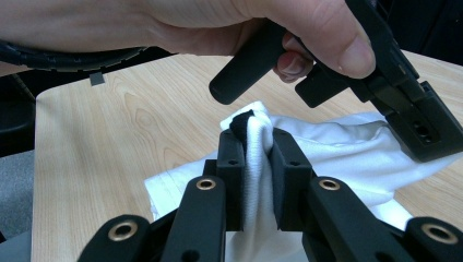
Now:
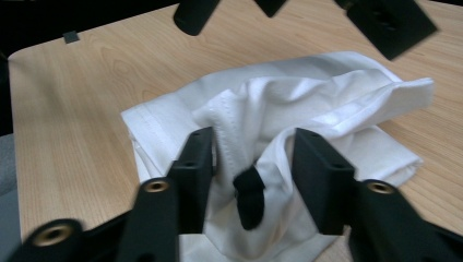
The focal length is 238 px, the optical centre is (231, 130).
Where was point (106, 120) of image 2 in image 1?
[126, 180]
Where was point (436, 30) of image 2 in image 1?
moved
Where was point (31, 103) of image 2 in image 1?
[53, 152]
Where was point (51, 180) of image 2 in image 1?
[66, 251]
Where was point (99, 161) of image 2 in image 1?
hidden
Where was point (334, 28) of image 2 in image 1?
hidden
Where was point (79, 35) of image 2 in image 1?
[104, 77]
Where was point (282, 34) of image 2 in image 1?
hidden
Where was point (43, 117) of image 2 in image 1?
[63, 170]
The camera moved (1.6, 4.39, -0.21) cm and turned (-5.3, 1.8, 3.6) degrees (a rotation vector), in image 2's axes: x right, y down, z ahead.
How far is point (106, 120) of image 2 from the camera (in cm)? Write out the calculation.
In image 1: (126, 180)
Lens distortion: small
Without the rotation = (126, 180) rotated by (5.3, -1.8, -3.6) degrees = (121, 165)
Disparity in y = 165 - 120 = 45 px
Pixels from centre = 165 - 130 = 35 px
Depth = (focal length · move down - pixels from centre · move ahead) / disparity = (238 · 4.39 - 35 · (-0.21)) / 45 = (1044.82 - (-7.35)) / 45 = 1052.17 / 45 = 23.4 cm
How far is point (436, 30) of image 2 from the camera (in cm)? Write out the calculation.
In image 1: it moved, so can't triangulate
Depth ≈ 10.9 cm
